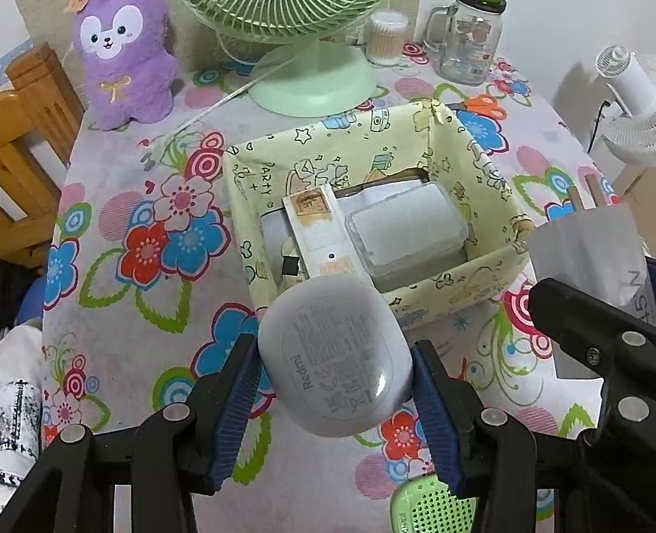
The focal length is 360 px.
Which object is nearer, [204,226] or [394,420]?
[394,420]

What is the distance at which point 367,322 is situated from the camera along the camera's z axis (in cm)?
10.9

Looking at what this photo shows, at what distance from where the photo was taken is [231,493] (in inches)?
9.31

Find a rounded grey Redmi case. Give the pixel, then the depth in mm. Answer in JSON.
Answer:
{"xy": [335, 358], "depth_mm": 106}

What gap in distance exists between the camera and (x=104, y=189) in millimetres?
370

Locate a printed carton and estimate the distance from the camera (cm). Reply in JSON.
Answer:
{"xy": [317, 223], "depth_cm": 29.8}

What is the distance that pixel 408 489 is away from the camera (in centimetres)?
23.3

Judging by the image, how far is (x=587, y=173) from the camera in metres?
0.39

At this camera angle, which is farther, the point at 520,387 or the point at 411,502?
the point at 520,387

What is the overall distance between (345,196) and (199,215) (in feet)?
0.49

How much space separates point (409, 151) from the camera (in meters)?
0.32

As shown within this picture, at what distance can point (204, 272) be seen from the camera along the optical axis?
32.3 cm

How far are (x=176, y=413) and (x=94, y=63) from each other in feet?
1.51

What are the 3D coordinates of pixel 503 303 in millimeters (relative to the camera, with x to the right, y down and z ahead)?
(163, 36, 309)

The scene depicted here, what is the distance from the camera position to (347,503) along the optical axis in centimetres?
23.5

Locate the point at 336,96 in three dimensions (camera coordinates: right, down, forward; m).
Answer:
(0.011, -0.212, 0.419)

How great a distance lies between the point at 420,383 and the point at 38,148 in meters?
0.70

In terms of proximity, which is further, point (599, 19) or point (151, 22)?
point (599, 19)

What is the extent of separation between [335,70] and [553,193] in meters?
0.32
